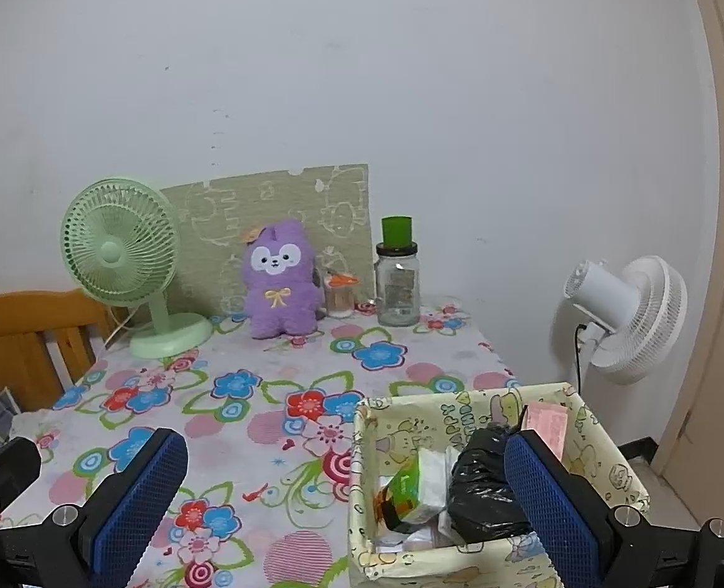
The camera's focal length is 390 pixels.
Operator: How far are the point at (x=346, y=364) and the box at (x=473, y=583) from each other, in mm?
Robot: 406 millimetres
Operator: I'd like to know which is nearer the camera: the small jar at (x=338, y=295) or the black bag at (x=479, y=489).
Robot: the black bag
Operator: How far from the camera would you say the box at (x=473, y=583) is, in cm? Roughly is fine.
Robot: 17 centimetres
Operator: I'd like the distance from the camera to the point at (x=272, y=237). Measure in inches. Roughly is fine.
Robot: 28 inches
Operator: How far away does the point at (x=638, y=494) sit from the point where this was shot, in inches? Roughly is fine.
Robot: 7 inches
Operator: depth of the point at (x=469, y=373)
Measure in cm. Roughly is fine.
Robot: 51 centimetres
